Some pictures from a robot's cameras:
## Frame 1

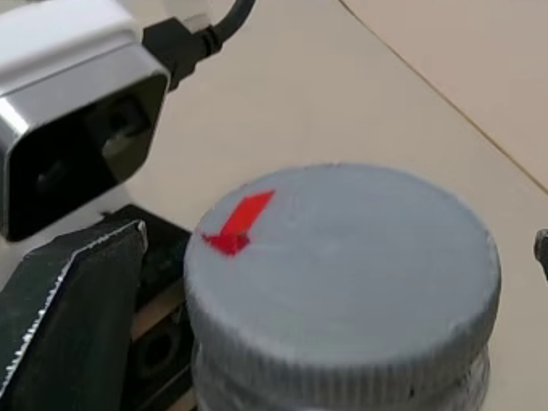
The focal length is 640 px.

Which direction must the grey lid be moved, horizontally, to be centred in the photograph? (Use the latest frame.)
left
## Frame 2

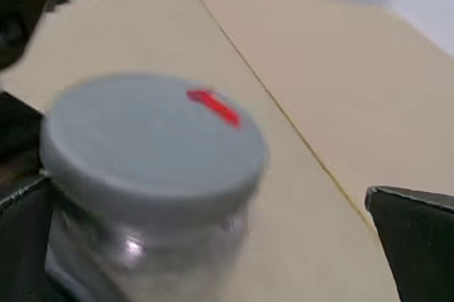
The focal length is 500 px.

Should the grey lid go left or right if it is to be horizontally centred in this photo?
right
